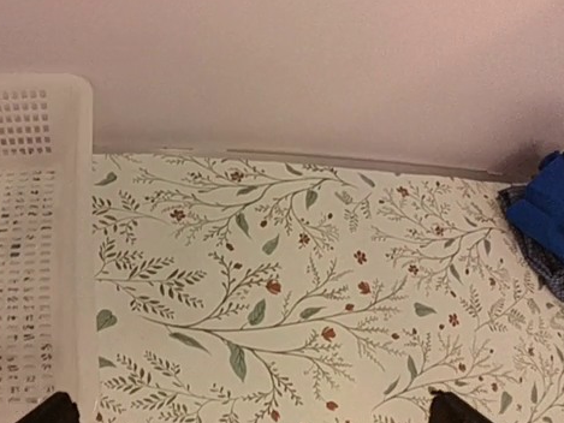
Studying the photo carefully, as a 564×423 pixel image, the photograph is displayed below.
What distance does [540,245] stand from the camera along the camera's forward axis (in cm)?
56.3

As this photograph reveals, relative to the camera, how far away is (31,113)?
1.201 feet

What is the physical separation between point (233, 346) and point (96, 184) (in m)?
0.231

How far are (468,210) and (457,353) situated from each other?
0.793ft

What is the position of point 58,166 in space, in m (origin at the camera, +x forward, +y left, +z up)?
(0.409, 0.249, 0.051)

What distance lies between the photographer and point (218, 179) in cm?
47.7

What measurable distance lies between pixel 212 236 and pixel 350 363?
195mm

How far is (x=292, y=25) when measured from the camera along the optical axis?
391 mm

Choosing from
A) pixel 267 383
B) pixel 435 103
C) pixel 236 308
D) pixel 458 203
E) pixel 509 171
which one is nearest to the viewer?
pixel 267 383

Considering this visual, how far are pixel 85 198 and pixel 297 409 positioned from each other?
260 mm

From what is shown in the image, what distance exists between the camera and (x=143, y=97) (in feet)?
1.400

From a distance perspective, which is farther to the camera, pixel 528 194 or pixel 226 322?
pixel 528 194

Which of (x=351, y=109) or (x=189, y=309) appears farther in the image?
(x=351, y=109)

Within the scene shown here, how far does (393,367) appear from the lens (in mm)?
400

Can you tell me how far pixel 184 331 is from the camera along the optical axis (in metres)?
0.359

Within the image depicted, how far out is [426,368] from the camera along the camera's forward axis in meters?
0.410

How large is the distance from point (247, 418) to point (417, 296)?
0.248 metres

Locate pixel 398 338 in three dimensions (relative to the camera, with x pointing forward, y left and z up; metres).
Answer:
(0.423, -0.129, -0.138)

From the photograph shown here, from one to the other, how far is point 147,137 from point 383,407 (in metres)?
0.407

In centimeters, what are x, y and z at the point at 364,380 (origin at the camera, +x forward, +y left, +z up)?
(38.3, -8.5, -16.8)

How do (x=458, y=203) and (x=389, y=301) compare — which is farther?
(x=458, y=203)

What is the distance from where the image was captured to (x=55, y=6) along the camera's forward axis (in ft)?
1.014

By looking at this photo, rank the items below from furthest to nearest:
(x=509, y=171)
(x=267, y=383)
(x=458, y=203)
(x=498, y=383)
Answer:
1. (x=509, y=171)
2. (x=458, y=203)
3. (x=498, y=383)
4. (x=267, y=383)
